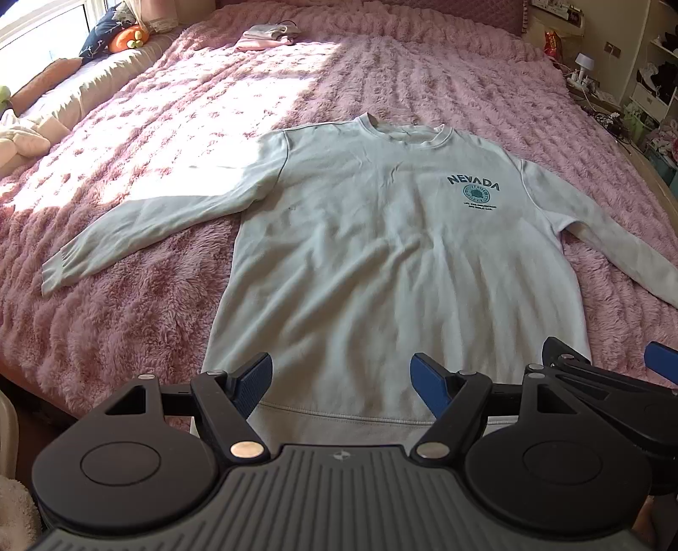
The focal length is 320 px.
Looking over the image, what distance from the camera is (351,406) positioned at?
0.910 feet

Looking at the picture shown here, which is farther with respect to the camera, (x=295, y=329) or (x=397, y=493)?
(x=295, y=329)

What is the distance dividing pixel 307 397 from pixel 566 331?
315 millimetres

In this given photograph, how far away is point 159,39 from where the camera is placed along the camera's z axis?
41.59 inches

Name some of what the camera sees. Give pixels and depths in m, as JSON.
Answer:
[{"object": "bed", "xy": [339, 76], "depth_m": 0.760}, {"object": "hem", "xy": [339, 416], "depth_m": 0.271}, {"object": "sweatshirt", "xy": [381, 254], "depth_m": 0.373}]

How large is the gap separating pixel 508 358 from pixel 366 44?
1.322 m

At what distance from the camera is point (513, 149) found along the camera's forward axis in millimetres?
543

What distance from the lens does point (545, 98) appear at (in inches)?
32.30

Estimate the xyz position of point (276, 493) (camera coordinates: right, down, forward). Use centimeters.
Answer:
(-1.2, 3.9, 4.8)

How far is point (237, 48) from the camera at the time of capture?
41.78 inches

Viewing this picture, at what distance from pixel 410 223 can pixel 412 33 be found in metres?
1.455

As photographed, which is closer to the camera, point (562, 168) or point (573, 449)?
point (573, 449)

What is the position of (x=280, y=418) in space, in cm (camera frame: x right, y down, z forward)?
(-5.6, 12.3, 26.7)

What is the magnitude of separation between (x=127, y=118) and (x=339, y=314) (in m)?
0.824

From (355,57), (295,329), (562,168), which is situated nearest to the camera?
(295,329)

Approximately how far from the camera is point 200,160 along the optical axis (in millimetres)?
488

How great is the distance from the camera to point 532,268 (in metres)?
0.369

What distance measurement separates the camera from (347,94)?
66.6 cm
